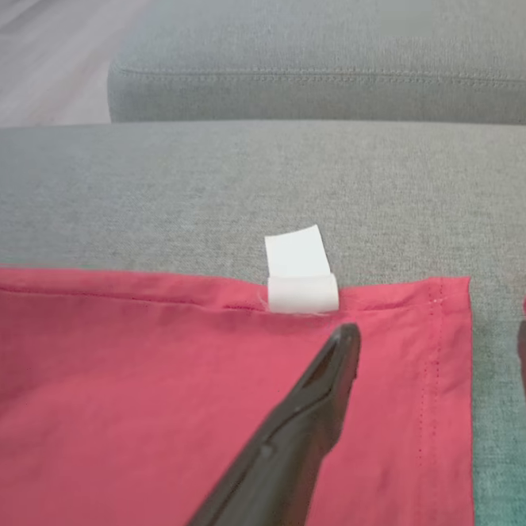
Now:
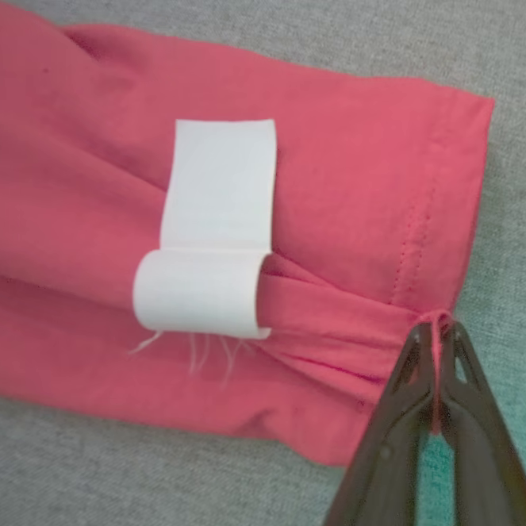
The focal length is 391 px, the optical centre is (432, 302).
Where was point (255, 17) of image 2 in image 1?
[242, 242]
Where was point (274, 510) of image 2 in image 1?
out of view
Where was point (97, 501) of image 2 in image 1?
out of view
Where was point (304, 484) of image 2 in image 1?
out of view
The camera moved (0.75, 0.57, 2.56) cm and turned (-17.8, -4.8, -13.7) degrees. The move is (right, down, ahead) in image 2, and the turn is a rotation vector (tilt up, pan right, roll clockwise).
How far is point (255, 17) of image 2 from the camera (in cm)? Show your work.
Same point in image 1: (242, 242)
Lens distortion: too large to triangulate
Depth ≈ 14.3 cm
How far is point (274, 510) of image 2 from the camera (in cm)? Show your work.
Same point in image 1: out of view, so can't triangulate
Depth ≈ 10.3 cm
